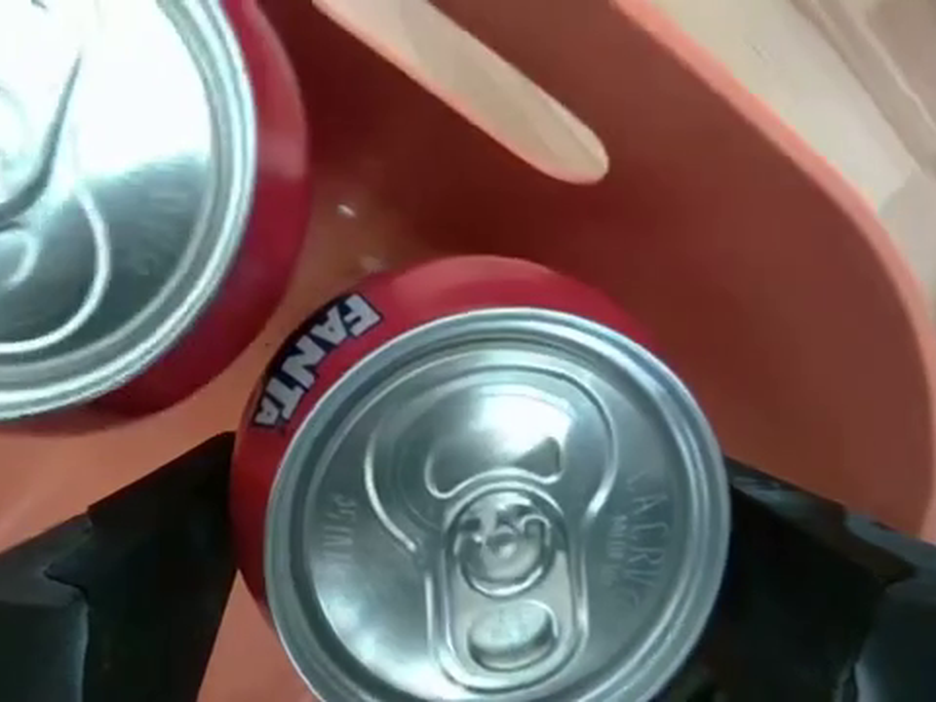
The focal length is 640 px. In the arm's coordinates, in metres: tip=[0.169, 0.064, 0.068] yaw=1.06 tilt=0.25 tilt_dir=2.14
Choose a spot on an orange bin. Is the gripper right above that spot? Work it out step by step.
Orange bin: at (843, 254)
Going straight down, the gripper lands at: (447, 464)
Offset right in the picture ~ 0.041 m
Offset up in the picture ~ 0.036 m
Picture right, in the arm's axes = (cos(yaw), sin(yaw)) = (cos(1.06), sin(1.06)) = (0.489, 0.872)
Picture up, in the arm's axes = (-sin(yaw), cos(yaw)) = (-0.872, 0.489)
Move = offset right * picture right + offset up * picture up = 0.041 * (0.489, 0.872) + 0.036 * (-0.872, 0.489) = (-0.011, 0.053) m
Target = tip + move = (0.169, 0.064) + (-0.011, 0.053) = (0.158, 0.117) m
Distance to move = sqrt((-0.011)**2 + 0.053**2) = 0.054 m
Lined up (within 0.02 m)? 0.054 >= 0.02, so no
